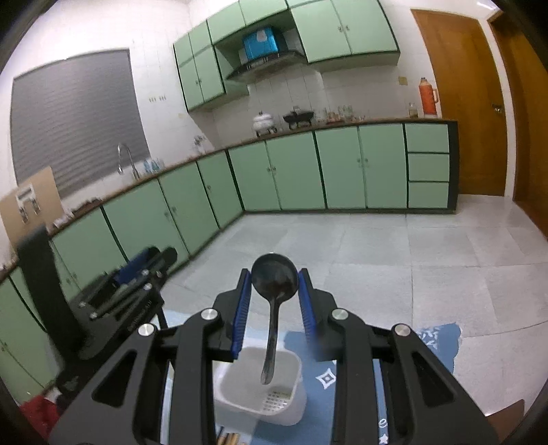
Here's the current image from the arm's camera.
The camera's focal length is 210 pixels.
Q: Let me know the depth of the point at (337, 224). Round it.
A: approx. 1.7 metres
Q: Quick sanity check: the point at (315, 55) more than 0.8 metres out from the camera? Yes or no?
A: yes
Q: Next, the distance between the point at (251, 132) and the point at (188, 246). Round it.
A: approx. 1.6 metres
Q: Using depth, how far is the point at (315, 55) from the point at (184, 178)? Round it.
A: approx. 1.5 metres
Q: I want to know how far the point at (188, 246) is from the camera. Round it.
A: approx. 1.6 metres
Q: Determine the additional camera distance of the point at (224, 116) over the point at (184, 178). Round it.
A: approx. 0.8 metres
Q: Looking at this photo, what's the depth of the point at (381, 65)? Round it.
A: approx. 1.4 metres
